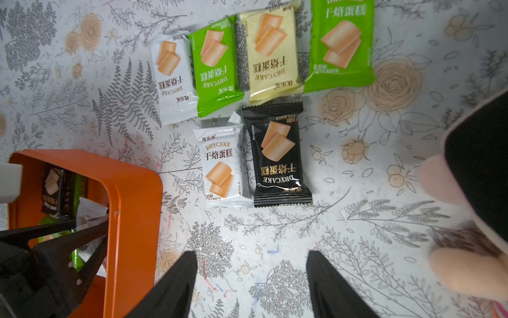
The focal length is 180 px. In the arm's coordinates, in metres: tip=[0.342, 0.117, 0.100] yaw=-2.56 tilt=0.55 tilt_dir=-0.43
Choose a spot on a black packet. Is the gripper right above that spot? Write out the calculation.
Black packet: pixel (281, 188)
Where the gripper would land: (278, 213)
Gap right in the image ≈ 0.005 m
Gap up in the image ≈ 0.026 m
Image right, in the arm's axes = (cos(yaw), sin(yaw)) = (cos(-2.56), sin(-2.56)) = (-0.836, -0.549)
Image up, in the arm's axes = (-sin(yaw), cos(yaw)) = (0.549, -0.836)
Move = gap right · image right + gap up · image up = 0.005 · (-0.836, -0.549) + 0.026 · (0.549, -0.836) = (0.010, -0.024) m
Target = tip + move = (0.342, 0.117) + (0.010, -0.024) = (0.352, 0.093) m
Length of the move = √(0.010² + (-0.024)²) = 0.026 m
Lined up (within 0.02 m)? 0.026 ≥ 0.02, so no
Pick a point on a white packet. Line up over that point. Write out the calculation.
White packet: pixel (219, 140)
Where the gripper would land: (278, 213)
Gap right in the image ≈ -0.056 m
Gap up in the image ≈ 0.066 m
Image right, in the arm's axes = (cos(yaw), sin(yaw)) = (cos(-2.56), sin(-2.56)) = (-0.836, -0.549)
Image up, in the arm's axes = (-sin(yaw), cos(yaw)) = (0.549, -0.836)
Move = gap right · image right + gap up · image up = -0.056 · (-0.836, -0.549) + 0.066 · (0.549, -0.836) = (0.083, -0.024) m
Target = tip + move = (0.342, 0.117) + (0.083, -0.024) = (0.425, 0.093) m
Length of the move = √(0.083² + (-0.024)²) = 0.086 m
Lined up before moving (within 0.02 m)? 0.086 ≥ 0.02, so no
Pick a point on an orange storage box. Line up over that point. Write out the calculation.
Orange storage box: pixel (126, 186)
Where the gripper would land: (278, 213)
Gap right in the image ≈ -0.147 m
Gap up in the image ≈ 0.024 m
Image right, in the arm's axes = (cos(yaw), sin(yaw)) = (cos(-2.56), sin(-2.56)) = (-0.836, -0.549)
Image up, in the arm's axes = (-sin(yaw), cos(yaw)) = (0.549, -0.836)
Move = gap right · image right + gap up · image up = -0.147 · (-0.836, -0.549) + 0.024 · (0.549, -0.836) = (0.136, 0.061) m
Target = tip + move = (0.342, 0.117) + (0.136, 0.061) = (0.478, 0.178) m
Length of the move = √(0.136² + 0.061²) = 0.149 m
Lined up before moving (within 0.02 m)? 0.149 ≥ 0.02, so no
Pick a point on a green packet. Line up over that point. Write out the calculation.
Green packet: pixel (343, 20)
Where the gripper would land: (278, 213)
Gap right in the image ≈ 0.052 m
Gap up in the image ≈ 0.148 m
Image right, in the arm's axes = (cos(yaw), sin(yaw)) = (cos(-2.56), sin(-2.56)) = (-0.836, -0.549)
Image up, in the arm's axes = (-sin(yaw), cos(yaw)) = (0.549, -0.836)
Move = gap right · image right + gap up · image up = 0.052 · (-0.836, -0.549) + 0.148 · (0.549, -0.836) = (0.038, -0.152) m
Target = tip + move = (0.342, 0.117) + (0.038, -0.152) = (0.380, -0.035) m
Length of the move = √(0.038² + (-0.152)²) = 0.157 m
Lined up before moving (within 0.02 m)? 0.157 ≥ 0.02, so no
